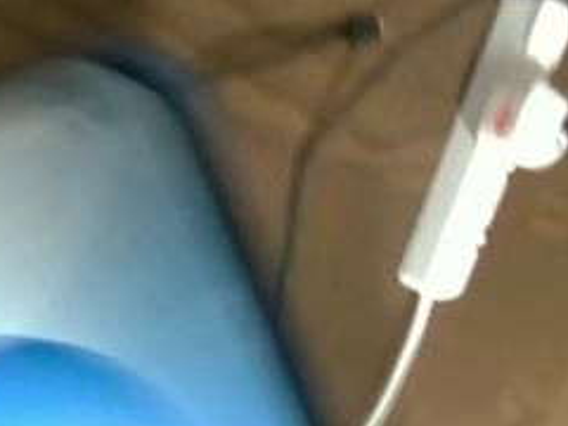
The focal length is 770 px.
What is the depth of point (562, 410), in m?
0.86
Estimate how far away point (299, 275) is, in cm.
46.0
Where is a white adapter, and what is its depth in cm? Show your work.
Location: (507, 138)
Edge pixels: (452, 132), (545, 167)
Size in the image = √((545 - 452)² + (167 - 132)²) = 99 px
Physical size ≈ 6.2 cm
Depth = focal length × physical size / size in the image = 770 × 6.2 / 99 = 48.2 cm
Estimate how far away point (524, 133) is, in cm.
46.3
